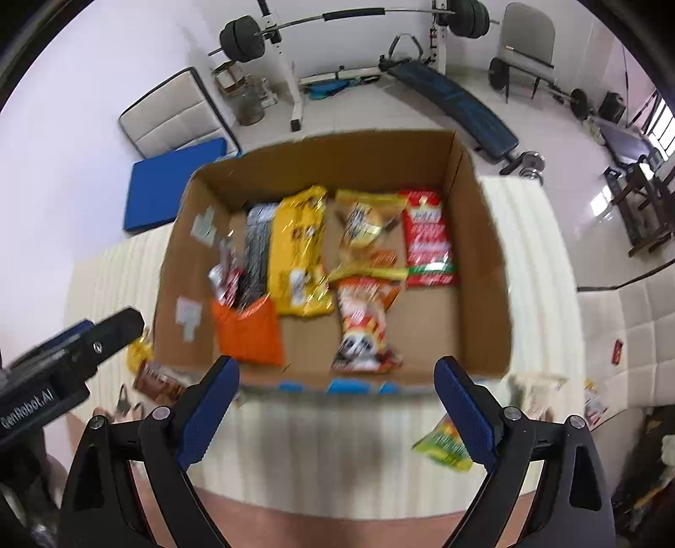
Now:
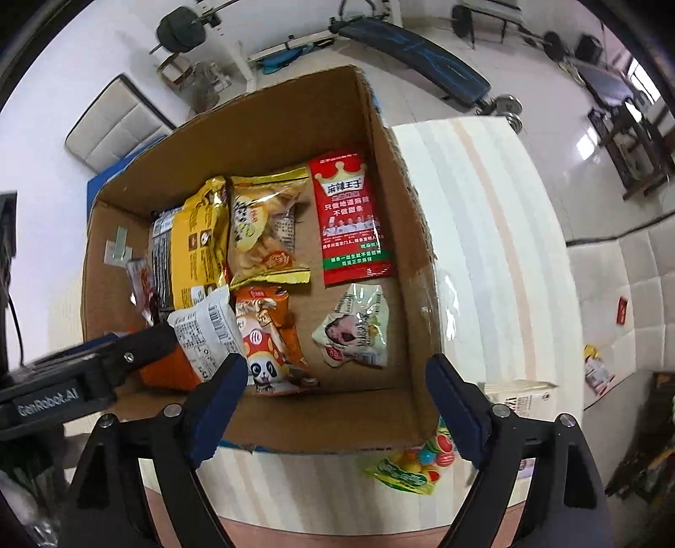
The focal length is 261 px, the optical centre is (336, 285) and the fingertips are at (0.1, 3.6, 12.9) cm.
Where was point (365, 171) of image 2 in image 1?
[442, 207]
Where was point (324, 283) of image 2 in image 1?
[407, 283]
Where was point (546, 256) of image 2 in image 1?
[560, 291]
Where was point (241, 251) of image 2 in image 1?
[355, 247]
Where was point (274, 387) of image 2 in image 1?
[356, 362]
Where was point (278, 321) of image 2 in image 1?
[386, 305]
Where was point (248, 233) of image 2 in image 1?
[365, 234]
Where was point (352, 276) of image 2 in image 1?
[427, 282]
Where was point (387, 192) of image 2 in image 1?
[460, 225]
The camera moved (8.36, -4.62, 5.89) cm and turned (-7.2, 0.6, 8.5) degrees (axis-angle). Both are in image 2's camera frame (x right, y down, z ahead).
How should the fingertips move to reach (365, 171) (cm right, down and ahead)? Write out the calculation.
Same point in image 1: (442, 207)
Lens distortion: too large to triangulate
Depth by eye: about 22.6 cm
Right of the camera: about 2.7 cm
Down from the camera: about -10.6 cm
From the fingertips = (right, down, depth) - fingertips = (2.7, -10.6, 22.6) - (0.1, 3.6, 12.9) = (2.6, -14.2, 9.7) cm
Between the fingers? no
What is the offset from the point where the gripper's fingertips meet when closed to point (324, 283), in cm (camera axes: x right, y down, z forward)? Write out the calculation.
Same point in image 1: (407, 283)
Lens distortion: small
Corrected for the turn = (407, 283) rotated by (7.2, -0.6, -8.5) degrees = (401, 240)
Shift in x = 401 - 324 = 77 px
Pixels from centre = 401 - 336 = 65 px
Depth = (focal length * move right - pixels from centre * move ahead) / shift = (261 * 8.36 - 65 * 5.89) / 77 = (2181.96 - 382.85) / 77 = 1799.11 / 77 = 23.4 cm
Right of the camera = (x - centre x) * depth / focal length = (324 - 336) * 23.4 / 261 = -1.1 cm
Down from the camera = (y - centre y) * depth / focal length = (283 - 285) * 23.4 / 261 = -0.2 cm
From the fingertips = (right, down, depth) - fingertips = (-1.1, -0.2, 23.4) - (0.1, 3.6, 12.9) = (-1.2, -3.8, 10.5) cm
Between the fingers? no
